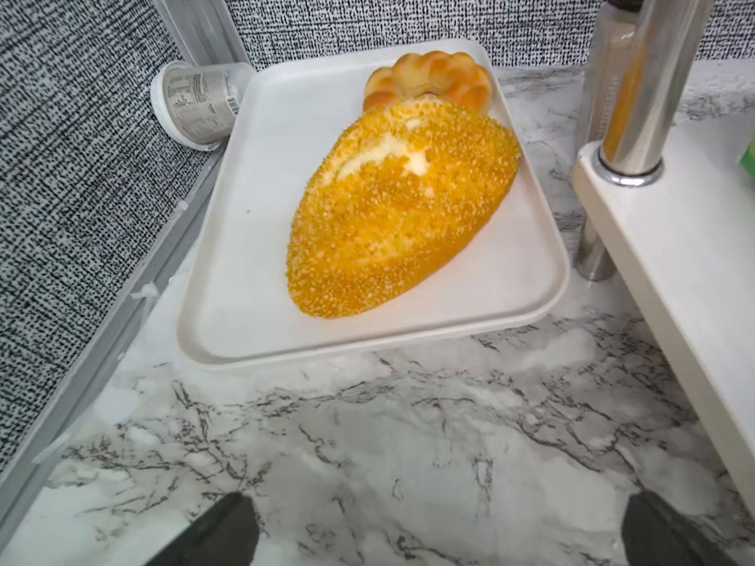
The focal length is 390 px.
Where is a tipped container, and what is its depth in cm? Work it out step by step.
Pixel: (197, 102)
Endpoints: (153, 80), (237, 112)
Size in pixels = sqrt((237 - 153)**2 + (112 - 80)**2) = 90 px
Physical size ~ 7.4 cm
Depth = focal length * physical size / size in pixels = 390 * 7.4 / 90 = 32.1 cm
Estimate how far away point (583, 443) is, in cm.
17.2
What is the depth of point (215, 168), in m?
0.375
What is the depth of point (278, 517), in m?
0.165
